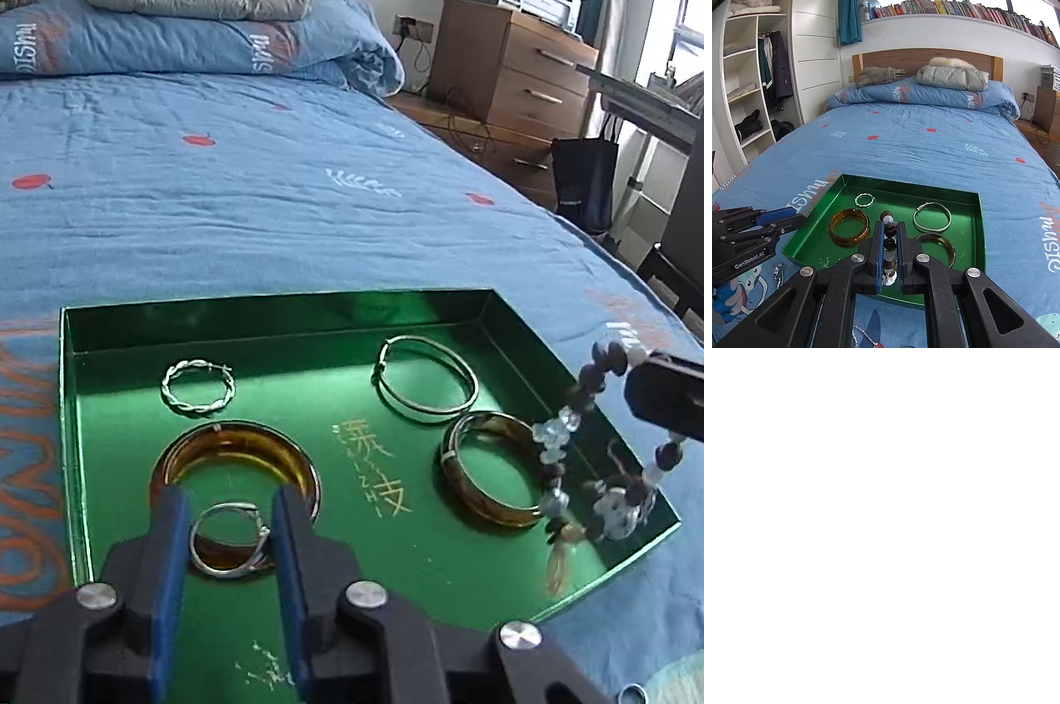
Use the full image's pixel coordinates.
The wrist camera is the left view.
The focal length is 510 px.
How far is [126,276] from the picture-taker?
0.33 m

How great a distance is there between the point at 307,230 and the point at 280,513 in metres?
0.39

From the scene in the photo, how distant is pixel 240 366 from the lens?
0.939 feet

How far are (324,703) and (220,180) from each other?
527 mm

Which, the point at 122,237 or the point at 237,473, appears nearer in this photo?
the point at 237,473

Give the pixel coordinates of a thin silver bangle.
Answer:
(425, 379)

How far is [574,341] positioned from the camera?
0.43 metres

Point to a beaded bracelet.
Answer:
(573, 460)

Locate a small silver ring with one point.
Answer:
[231, 542]

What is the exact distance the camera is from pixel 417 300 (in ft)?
1.14

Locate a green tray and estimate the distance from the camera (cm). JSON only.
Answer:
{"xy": [434, 566], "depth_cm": 22.1}

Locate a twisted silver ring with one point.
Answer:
(198, 386)

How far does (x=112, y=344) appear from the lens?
264 millimetres

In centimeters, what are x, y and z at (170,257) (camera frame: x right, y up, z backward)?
(-13.7, 7.4, -36.9)

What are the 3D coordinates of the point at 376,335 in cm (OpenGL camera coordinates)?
(1.6, 1.1, -34.2)

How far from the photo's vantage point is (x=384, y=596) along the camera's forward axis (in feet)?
0.26

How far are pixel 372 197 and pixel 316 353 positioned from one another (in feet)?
1.06

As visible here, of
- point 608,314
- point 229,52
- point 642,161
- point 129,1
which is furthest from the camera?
point 642,161

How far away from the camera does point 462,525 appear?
0.797 feet

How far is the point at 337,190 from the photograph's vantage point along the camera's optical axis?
572 mm

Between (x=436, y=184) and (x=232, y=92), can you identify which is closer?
(x=436, y=184)

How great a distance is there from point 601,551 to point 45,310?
0.37m
